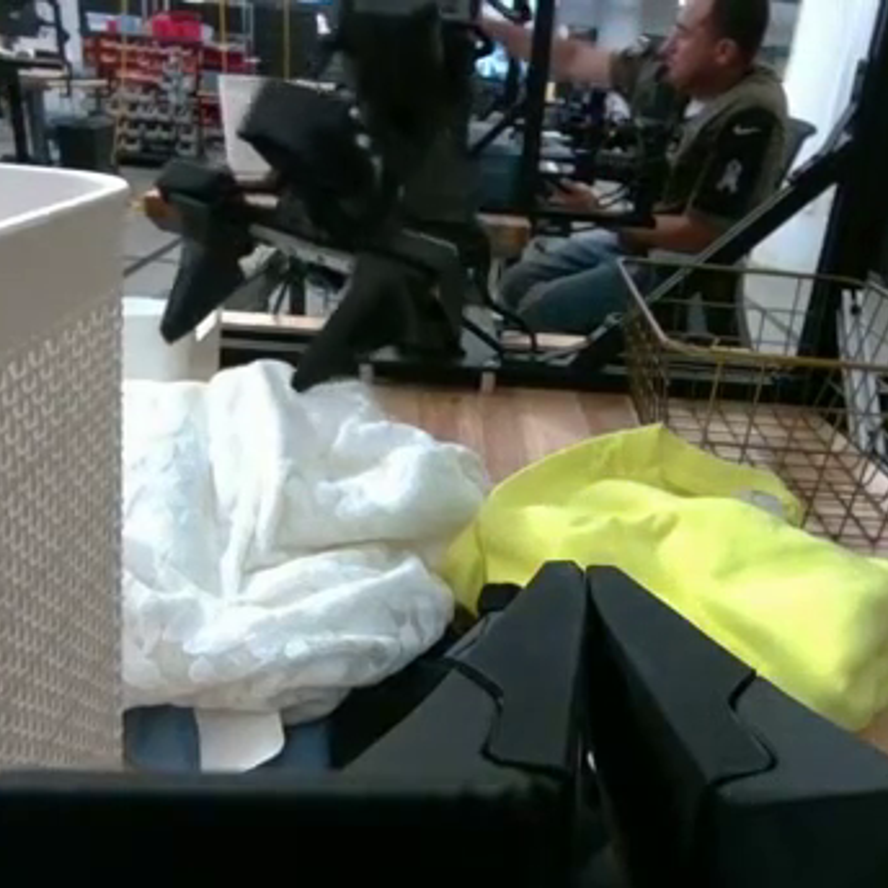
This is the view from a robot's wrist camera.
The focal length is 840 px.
Which side should the gripper move toward to increase its distance from the big white cloth at (300, 502)?
right

If the neon yellow cloth at (633, 504) were picked up and set down at the big white cloth at (300, 502), which way would it have moved across the image: left or right?
left

Can you tell me whether moving the gripper 19 cm forward would bring its fingertips beyond the neon yellow cloth at (633, 504)?
no

